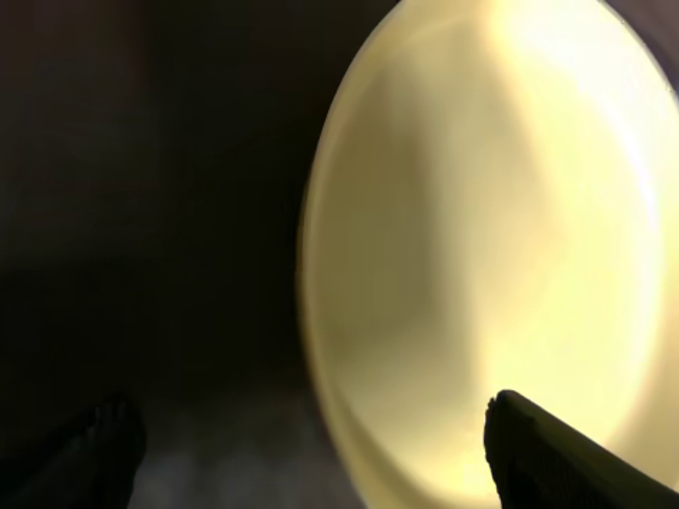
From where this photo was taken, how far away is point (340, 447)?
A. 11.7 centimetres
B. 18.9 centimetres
A
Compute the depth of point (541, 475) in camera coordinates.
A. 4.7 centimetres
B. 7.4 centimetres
B
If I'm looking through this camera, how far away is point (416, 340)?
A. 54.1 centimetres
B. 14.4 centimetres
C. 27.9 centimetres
B
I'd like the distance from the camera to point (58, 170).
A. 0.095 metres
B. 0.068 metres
A
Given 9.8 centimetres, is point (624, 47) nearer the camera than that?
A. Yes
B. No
B
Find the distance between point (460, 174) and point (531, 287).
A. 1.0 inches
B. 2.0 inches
B
